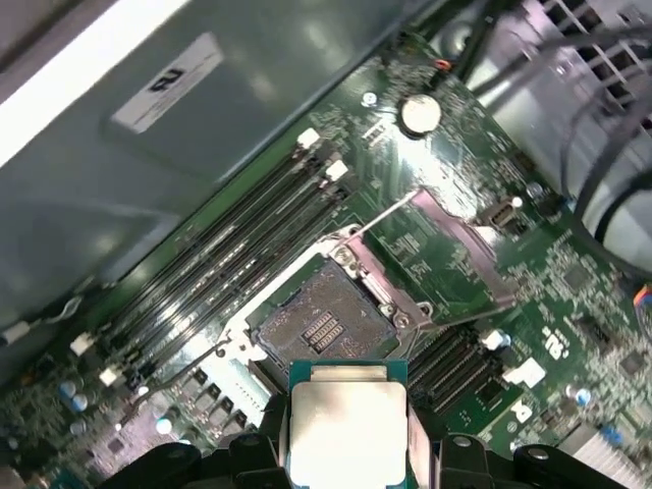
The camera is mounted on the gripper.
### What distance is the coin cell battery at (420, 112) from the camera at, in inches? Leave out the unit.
8.1

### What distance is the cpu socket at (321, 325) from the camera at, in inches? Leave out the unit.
8.4

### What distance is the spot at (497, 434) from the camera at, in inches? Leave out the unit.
8.7

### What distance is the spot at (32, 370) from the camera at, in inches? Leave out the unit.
8.2

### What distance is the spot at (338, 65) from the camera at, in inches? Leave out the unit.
7.6

